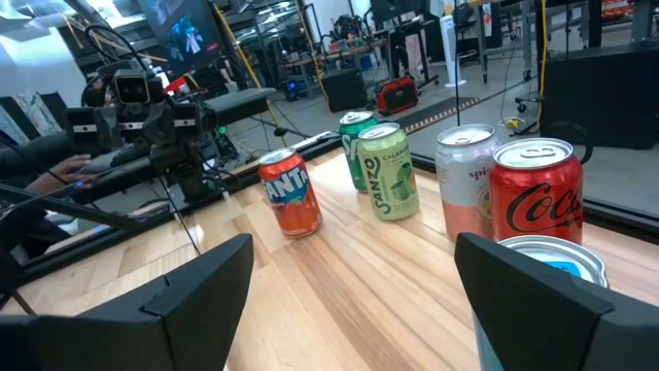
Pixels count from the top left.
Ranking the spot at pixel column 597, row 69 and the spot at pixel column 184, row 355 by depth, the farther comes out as the spot at pixel column 597, row 69.
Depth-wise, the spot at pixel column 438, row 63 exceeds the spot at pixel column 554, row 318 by 192.6 in.
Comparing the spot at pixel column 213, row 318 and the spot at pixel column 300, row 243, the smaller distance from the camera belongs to the spot at pixel column 213, row 318.
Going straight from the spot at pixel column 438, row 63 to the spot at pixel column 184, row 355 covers 216.7 in.
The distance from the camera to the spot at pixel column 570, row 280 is 2.8 in.
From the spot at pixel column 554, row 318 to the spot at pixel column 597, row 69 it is 94.5 in.
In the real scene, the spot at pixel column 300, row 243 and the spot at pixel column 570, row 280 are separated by 16.5 in, point to point.
